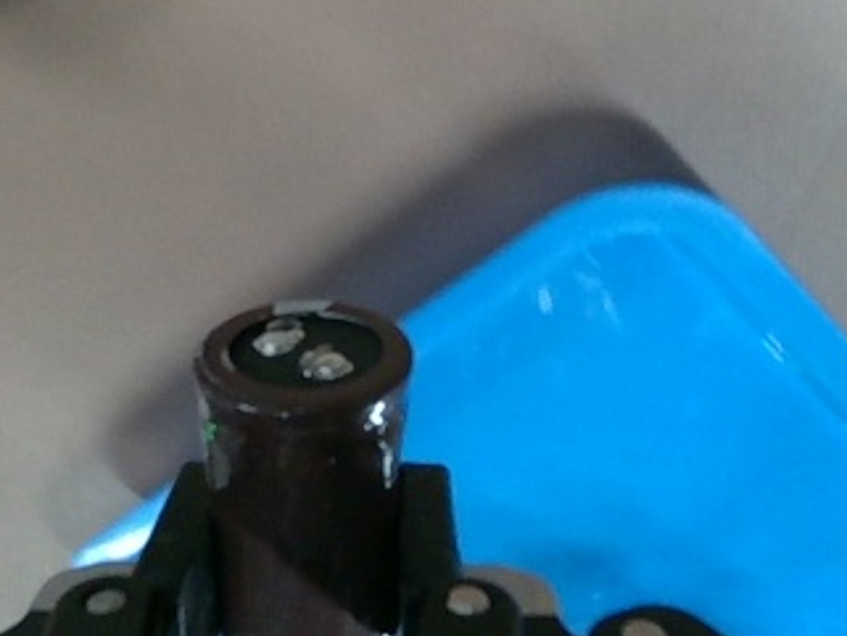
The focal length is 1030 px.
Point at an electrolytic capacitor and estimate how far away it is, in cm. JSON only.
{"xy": [299, 378], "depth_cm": 13.2}
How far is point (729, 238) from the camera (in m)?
0.268
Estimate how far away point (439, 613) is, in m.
0.115
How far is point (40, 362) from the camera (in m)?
0.330
